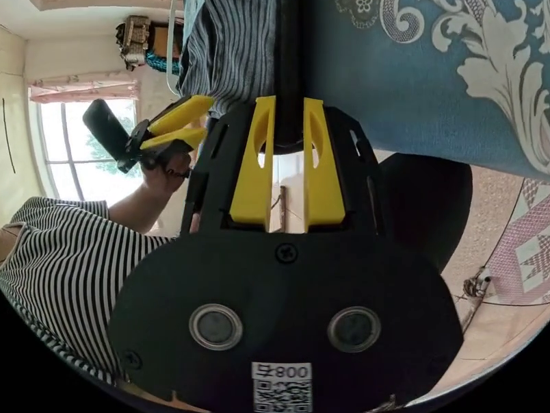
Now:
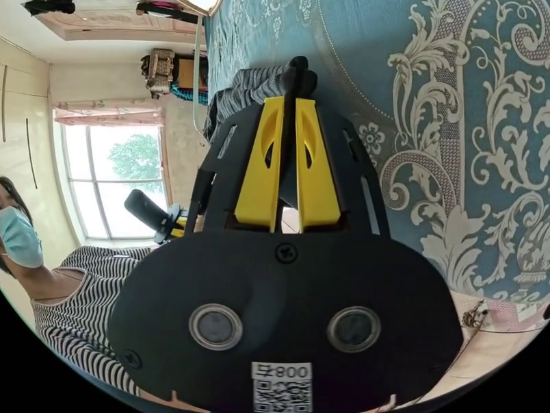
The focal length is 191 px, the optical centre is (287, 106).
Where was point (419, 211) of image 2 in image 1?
[442, 30]
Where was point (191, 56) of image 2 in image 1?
[166, 23]
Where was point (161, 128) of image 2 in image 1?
[136, 101]
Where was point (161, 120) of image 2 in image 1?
[136, 93]
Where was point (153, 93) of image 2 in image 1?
[128, 63]
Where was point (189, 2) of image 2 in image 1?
out of view
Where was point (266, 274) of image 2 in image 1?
on the gripper
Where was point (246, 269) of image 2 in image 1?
on the gripper
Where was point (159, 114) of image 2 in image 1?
[133, 87]
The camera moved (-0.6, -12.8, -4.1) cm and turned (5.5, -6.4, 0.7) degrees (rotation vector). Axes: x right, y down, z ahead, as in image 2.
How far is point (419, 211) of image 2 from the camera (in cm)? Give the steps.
Same point in image 1: (442, 30)
Lens distortion: too large to triangulate
Depth ≈ 12.4 cm
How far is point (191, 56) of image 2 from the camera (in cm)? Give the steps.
Same point in image 1: (166, 23)
Lens distortion: too large to triangulate
Depth ≈ 209.1 cm
